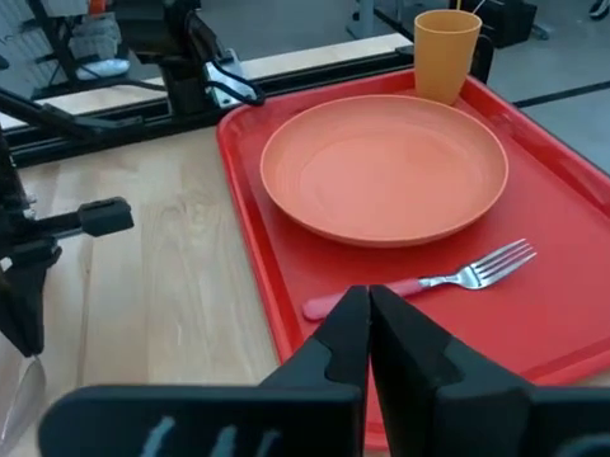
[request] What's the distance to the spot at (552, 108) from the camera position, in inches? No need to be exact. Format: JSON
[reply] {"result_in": 81}
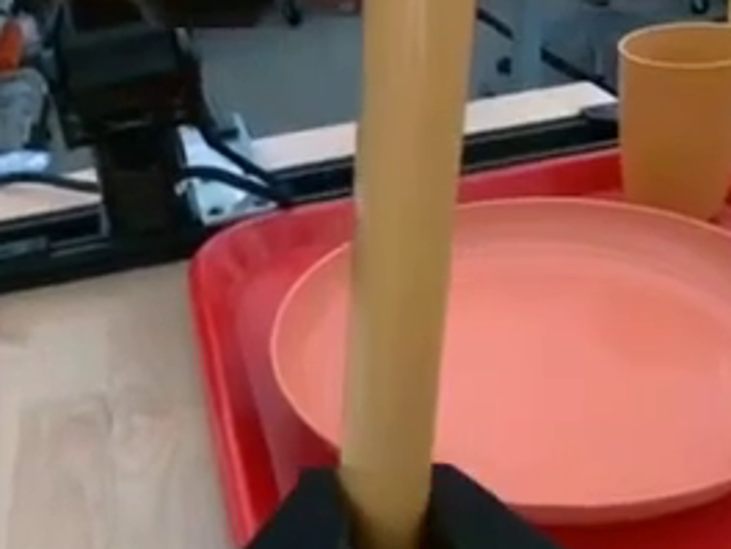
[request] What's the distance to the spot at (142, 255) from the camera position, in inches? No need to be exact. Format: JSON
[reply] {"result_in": 22}
